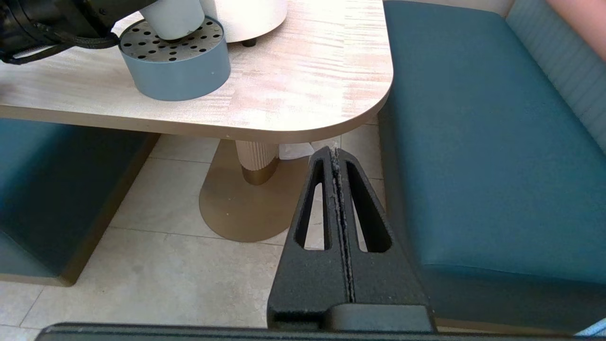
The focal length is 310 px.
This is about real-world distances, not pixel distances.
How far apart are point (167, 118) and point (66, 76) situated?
0.17 meters

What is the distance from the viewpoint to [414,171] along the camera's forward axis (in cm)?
70.9

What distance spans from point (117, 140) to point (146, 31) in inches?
30.73

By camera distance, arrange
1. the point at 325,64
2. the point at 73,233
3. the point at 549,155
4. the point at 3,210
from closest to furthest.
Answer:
the point at 325,64, the point at 3,210, the point at 549,155, the point at 73,233

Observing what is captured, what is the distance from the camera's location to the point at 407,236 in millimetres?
668

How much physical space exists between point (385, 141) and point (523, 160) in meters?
0.37

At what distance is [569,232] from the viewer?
1.988 ft

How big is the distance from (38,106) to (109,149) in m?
0.72

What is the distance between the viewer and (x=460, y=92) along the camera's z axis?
2.900ft

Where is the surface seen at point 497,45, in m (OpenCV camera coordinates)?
(0.683, -0.450, 1.066)

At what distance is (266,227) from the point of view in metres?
1.09

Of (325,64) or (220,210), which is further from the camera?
(220,210)

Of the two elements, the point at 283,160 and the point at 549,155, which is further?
the point at 283,160

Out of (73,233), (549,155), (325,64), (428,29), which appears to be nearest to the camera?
(325,64)

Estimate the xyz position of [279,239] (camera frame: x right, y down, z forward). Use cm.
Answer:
(-9.0, 23.7, 106.0)

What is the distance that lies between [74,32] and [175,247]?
33.17 inches

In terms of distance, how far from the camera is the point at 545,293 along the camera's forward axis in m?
0.60

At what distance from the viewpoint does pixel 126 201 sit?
112.9cm

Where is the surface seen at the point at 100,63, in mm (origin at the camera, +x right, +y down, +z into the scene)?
(-274, -146, 401)

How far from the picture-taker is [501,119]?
813 millimetres

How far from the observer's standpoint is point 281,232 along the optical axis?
108.1cm

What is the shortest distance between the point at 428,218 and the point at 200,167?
92.1cm

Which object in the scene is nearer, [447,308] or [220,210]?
[447,308]
